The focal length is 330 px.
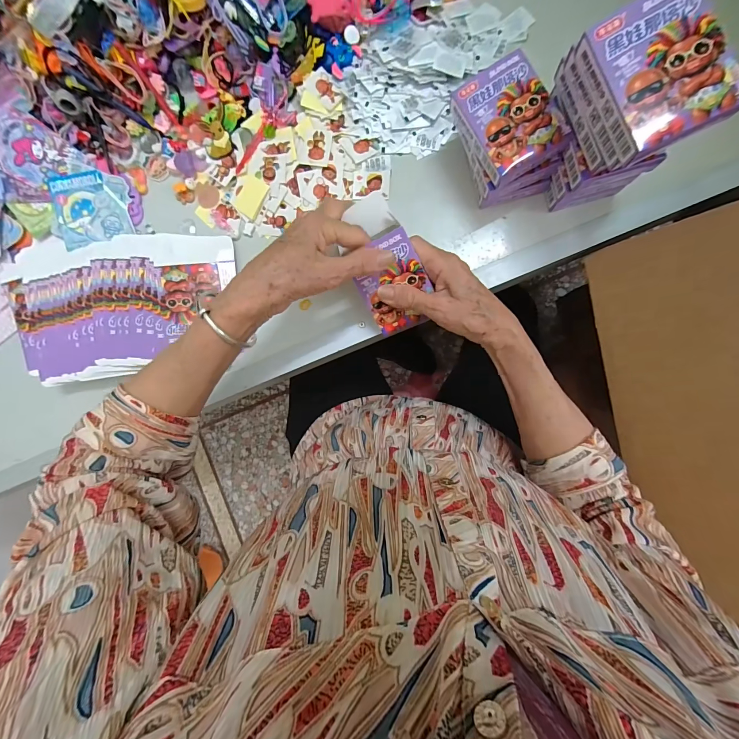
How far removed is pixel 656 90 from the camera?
0.707 feet

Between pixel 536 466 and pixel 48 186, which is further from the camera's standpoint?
pixel 48 186

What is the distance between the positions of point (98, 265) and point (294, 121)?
0.273m

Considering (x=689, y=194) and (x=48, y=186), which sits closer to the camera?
(x=689, y=194)

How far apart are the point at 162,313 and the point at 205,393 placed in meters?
0.152

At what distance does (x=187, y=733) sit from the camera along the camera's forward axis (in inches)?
5.41

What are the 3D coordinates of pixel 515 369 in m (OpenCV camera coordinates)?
(0.134, 0.000, 0.308)

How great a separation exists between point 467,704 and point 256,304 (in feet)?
0.825

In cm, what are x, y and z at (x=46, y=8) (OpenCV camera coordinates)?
(-32.1, -35.8, 33.2)

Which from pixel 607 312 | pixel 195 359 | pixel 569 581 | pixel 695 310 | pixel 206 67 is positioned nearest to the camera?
pixel 569 581

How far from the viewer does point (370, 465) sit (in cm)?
29.8

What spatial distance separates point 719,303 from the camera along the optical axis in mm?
285

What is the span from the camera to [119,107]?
0.384m

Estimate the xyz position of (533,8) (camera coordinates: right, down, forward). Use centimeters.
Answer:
(17.0, -37.6, 34.9)

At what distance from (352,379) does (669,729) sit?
47.8 centimetres

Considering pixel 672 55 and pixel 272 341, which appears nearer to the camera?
pixel 672 55

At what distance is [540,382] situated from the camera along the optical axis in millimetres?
301

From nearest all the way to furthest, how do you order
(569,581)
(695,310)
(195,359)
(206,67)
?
(569,581) < (195,359) < (695,310) < (206,67)

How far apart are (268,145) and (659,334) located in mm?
450

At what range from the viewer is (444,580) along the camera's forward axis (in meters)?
0.185

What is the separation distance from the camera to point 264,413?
41.78 inches

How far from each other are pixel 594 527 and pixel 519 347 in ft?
0.543

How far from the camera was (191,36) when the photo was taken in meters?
0.357
